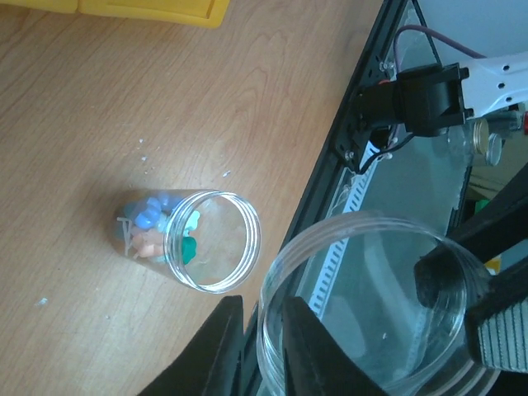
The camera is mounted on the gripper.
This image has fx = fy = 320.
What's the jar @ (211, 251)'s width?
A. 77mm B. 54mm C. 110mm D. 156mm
B
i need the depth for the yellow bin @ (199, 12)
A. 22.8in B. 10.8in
B
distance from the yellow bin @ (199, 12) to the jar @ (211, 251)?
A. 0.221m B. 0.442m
A
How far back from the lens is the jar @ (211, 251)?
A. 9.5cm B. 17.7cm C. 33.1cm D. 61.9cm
C
